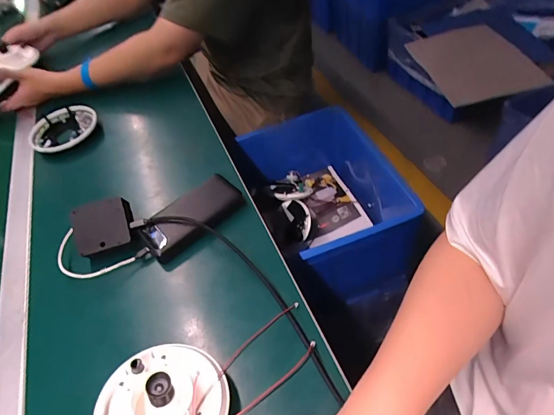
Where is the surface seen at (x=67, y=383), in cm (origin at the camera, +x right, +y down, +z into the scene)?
(-25.9, 21.9, 45.8)

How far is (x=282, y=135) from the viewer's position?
3.198 ft

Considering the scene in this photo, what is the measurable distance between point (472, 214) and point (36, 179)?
0.706 m

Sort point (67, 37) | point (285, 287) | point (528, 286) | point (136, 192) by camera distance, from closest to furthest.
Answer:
1. point (528, 286)
2. point (285, 287)
3. point (136, 192)
4. point (67, 37)

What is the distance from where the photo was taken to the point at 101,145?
695mm

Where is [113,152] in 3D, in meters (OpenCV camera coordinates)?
(-0.297, -0.100, 0.671)

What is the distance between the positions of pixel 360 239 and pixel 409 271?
0.267 meters

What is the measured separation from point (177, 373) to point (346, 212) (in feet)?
2.159

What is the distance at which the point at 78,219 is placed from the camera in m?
0.528

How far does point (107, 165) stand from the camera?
0.661 m

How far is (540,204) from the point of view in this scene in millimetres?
287

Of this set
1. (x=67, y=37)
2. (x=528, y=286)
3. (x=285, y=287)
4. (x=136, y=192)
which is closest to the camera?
(x=528, y=286)

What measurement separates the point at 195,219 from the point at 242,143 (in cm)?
47.5

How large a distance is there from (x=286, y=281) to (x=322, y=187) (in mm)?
577

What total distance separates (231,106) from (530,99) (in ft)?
3.332

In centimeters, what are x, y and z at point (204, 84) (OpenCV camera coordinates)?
(-21.0, -35.5, 106.5)

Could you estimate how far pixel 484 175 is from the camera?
1.265 feet

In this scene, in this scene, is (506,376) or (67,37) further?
(67,37)

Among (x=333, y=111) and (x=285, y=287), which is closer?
(x=285, y=287)

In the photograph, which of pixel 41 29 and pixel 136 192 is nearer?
pixel 136 192

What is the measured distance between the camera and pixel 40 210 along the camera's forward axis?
0.628 meters

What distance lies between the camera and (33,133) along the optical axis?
725mm

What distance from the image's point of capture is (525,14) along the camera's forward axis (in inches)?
55.93
